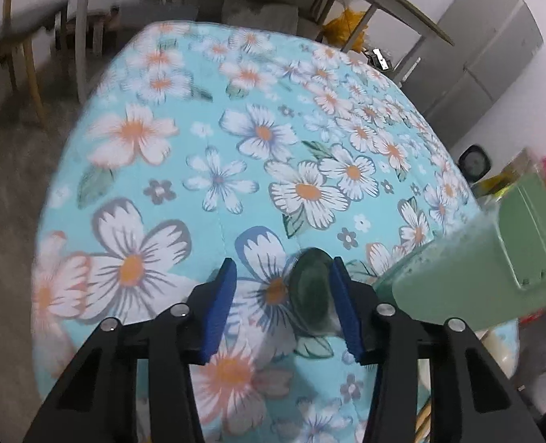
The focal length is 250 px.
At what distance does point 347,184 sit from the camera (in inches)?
8.32

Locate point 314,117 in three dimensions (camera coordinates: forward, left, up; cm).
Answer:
(24.3, -4.3, 11.0)

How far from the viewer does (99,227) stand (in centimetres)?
10.7

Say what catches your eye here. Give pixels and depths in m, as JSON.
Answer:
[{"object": "green perforated utensil holder", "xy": [483, 276], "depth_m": 0.089}, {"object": "metal spoon", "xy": [309, 292], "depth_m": 0.121}]

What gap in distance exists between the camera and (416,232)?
0.219m

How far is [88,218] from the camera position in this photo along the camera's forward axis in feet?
0.351

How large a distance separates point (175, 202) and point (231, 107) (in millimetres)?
114

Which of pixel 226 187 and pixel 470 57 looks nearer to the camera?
pixel 226 187

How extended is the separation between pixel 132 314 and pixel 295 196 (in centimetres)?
13.3

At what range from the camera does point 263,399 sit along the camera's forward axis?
10.4 cm

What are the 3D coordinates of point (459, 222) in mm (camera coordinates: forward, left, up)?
(270, -256, -7)

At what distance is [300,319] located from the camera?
12.1 centimetres

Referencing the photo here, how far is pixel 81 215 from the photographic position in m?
0.107

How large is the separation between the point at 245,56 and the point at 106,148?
0.222 m

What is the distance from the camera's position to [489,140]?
1476mm

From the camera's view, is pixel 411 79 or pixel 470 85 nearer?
pixel 470 85

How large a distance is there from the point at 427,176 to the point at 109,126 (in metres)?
0.356
